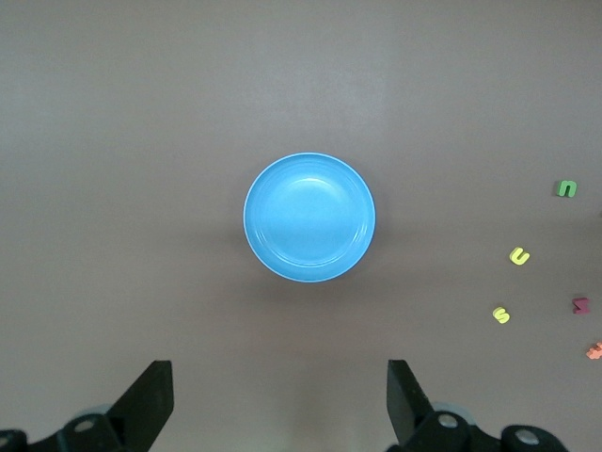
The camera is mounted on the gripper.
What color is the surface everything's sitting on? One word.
Gray
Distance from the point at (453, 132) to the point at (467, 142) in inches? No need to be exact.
1
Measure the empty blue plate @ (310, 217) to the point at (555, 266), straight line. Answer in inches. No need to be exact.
16
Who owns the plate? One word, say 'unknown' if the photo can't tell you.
Unknown
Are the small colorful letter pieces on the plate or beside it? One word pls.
Beside
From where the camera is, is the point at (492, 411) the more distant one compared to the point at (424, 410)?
Yes
